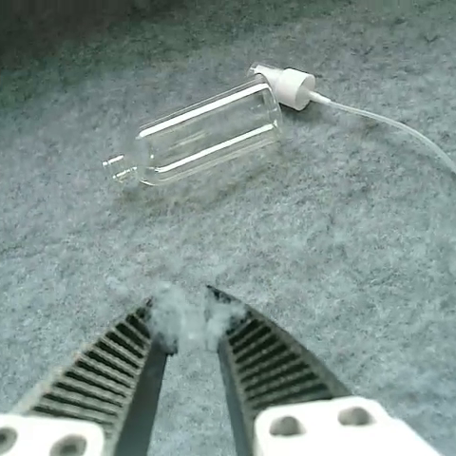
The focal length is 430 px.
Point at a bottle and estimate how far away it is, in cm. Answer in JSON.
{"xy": [233, 123], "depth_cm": 28.4}
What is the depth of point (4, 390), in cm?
24.2
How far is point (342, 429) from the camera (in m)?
0.07
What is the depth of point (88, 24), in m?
0.37
